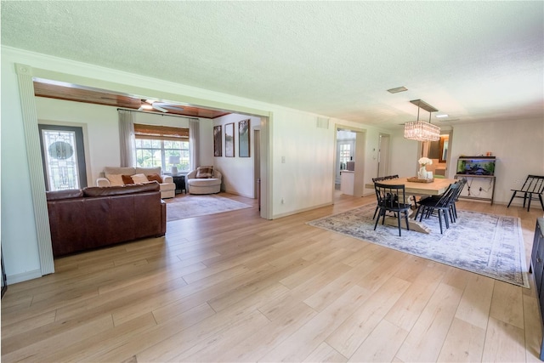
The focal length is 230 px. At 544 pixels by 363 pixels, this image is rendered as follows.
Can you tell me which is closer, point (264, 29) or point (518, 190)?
point (264, 29)

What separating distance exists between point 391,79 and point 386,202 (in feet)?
6.88

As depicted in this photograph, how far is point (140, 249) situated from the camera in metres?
3.17

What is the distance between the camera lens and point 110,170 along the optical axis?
6.31 m

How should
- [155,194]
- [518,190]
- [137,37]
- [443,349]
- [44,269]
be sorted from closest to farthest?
1. [443,349]
2. [137,37]
3. [44,269]
4. [155,194]
5. [518,190]

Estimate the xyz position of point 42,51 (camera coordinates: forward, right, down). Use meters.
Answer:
(2.23, -2.24, -1.27)

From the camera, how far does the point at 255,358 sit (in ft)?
4.87

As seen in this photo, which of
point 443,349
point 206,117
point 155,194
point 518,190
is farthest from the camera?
point 206,117

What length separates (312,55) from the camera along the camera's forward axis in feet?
7.36

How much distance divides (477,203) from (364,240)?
5.15 meters

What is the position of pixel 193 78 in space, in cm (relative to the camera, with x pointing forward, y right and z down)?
(297, -102, -134)

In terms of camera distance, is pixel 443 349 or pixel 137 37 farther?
pixel 137 37

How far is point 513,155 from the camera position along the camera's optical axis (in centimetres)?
603

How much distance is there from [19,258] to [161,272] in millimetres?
1393

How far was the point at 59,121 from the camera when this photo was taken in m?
5.77

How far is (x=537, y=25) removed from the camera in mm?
1698

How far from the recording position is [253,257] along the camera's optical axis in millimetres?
2941

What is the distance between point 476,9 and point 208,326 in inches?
115

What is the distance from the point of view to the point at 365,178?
7.27 m

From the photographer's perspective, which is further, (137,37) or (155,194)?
(155,194)

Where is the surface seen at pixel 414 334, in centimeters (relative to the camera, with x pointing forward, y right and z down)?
(168, 105, 113)

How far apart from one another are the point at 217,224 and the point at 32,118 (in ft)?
9.33

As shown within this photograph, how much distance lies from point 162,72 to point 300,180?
3412mm
